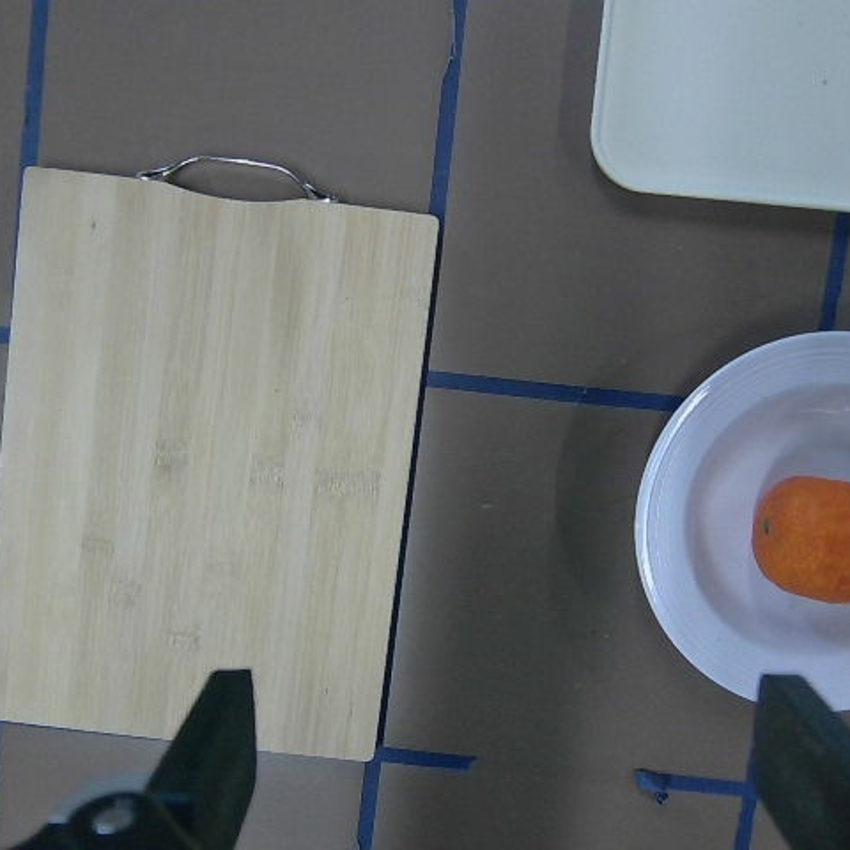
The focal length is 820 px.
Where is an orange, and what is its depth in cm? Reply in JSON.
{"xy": [827, 539], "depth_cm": 43.9}
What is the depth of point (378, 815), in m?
0.523
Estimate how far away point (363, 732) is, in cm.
51.0
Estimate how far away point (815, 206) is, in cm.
48.2
